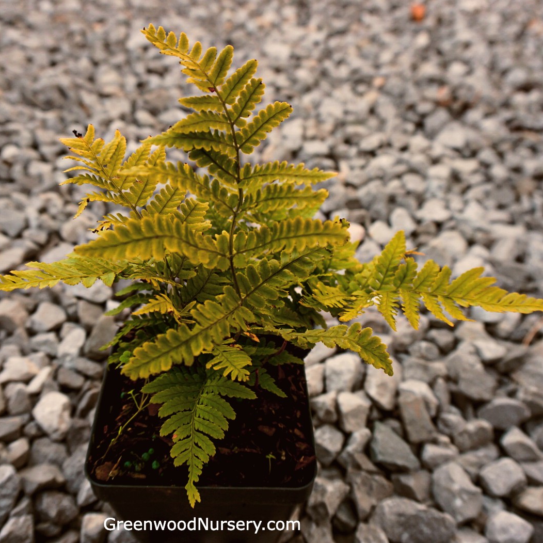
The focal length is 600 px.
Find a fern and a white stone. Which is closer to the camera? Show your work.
Fern: at (230, 259), depth ≈ 21.6 cm
White stone: at (53, 414), depth ≈ 36.4 cm
Compare the depths: 21.6 < 36.4
Closer: fern
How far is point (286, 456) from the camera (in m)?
0.265
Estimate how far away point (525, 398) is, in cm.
39.0
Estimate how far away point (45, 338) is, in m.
0.404
